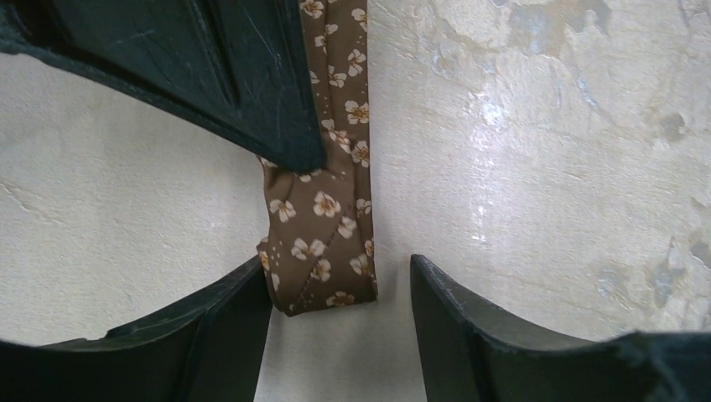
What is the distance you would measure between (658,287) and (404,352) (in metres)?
0.113

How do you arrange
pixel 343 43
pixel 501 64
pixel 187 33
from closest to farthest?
pixel 187 33 → pixel 343 43 → pixel 501 64

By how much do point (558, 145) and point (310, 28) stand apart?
117 millimetres

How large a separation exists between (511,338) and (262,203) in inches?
4.59

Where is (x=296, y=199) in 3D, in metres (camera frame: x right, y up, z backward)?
(-0.022, 0.001, -0.126)

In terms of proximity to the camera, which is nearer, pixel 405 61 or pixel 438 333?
pixel 438 333

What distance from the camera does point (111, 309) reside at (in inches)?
6.01

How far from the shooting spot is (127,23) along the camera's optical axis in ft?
0.287

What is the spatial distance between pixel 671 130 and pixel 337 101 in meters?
0.150

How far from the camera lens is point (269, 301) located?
5.44 inches

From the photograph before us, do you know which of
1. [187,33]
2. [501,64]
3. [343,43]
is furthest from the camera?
[501,64]

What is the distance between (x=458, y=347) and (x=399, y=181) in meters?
0.089

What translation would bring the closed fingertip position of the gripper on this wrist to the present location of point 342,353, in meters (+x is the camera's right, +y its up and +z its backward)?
(0.000, -0.039, -0.003)

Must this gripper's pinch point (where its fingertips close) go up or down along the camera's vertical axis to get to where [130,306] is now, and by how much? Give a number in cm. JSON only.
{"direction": "down", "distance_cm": 2.0}

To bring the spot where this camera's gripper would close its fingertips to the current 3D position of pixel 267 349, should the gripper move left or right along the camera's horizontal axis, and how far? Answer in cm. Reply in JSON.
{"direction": "left", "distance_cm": 3.1}

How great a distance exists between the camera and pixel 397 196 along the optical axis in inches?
6.21

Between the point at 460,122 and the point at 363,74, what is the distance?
50mm

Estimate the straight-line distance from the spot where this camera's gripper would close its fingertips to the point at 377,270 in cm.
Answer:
1.7

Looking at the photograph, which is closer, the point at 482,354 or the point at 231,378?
the point at 482,354

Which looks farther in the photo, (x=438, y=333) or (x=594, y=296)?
(x=594, y=296)

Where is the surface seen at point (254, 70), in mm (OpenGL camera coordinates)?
(-30, 38, -104)

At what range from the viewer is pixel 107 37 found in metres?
0.088

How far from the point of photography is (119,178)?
6.21 inches

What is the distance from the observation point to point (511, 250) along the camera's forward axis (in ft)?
0.511

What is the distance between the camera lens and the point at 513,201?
0.517ft

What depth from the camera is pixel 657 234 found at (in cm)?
15.6

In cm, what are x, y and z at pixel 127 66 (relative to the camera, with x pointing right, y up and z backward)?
(-6.0, 3.5, -9.2)
